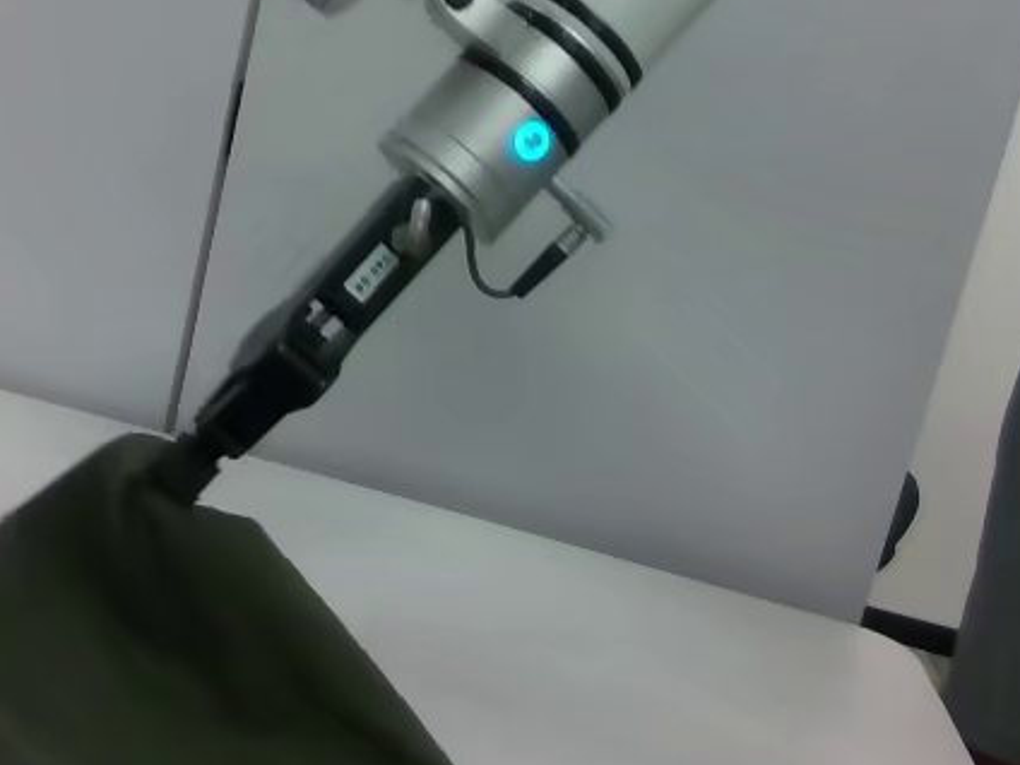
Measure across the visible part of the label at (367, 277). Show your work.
Actual size ≈ 1.9 cm
Endpoints: (351, 296), (390, 253)
Apparent size = sqrt((390 - 351)^2 + (296 - 253)^2) = 58 px
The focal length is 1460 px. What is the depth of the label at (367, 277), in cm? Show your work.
Distance = focal length * actual size / apparent size = 1460 * 1.9 / 58 = 47.8 cm
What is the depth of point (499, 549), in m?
0.740
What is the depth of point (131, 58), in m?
0.784
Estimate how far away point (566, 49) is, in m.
0.487
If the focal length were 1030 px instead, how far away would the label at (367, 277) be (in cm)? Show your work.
Distance = focal length * actual size / apparent size = 1030 * 1.9 / 58 = 33.7 cm
